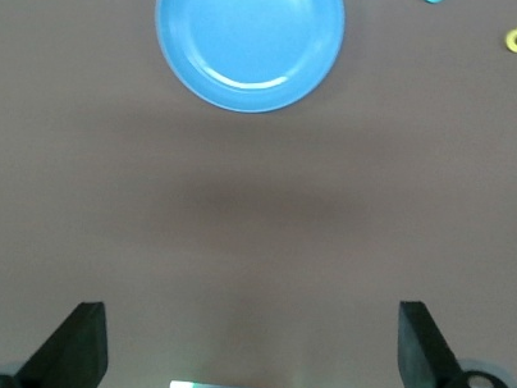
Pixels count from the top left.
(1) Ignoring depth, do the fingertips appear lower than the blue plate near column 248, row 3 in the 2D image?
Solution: yes
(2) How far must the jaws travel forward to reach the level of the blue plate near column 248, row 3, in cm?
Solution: 38.9 centimetres
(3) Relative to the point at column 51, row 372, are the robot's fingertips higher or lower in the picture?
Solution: higher
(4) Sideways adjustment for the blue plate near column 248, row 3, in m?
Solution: 0.030 metres left
